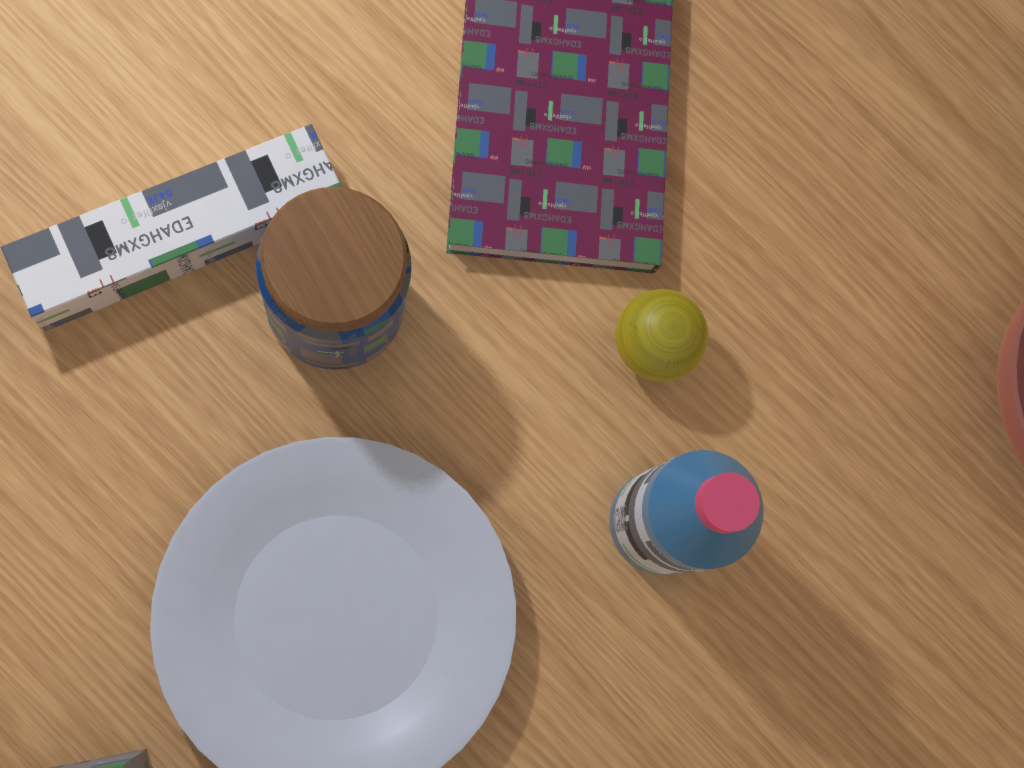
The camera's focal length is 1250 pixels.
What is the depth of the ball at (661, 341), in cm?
74.7
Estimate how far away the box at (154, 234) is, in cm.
71.6
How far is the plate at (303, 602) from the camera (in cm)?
71.3
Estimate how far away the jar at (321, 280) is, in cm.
67.4
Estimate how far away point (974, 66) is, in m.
0.862
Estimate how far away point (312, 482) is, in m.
0.741
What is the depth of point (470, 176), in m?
0.779
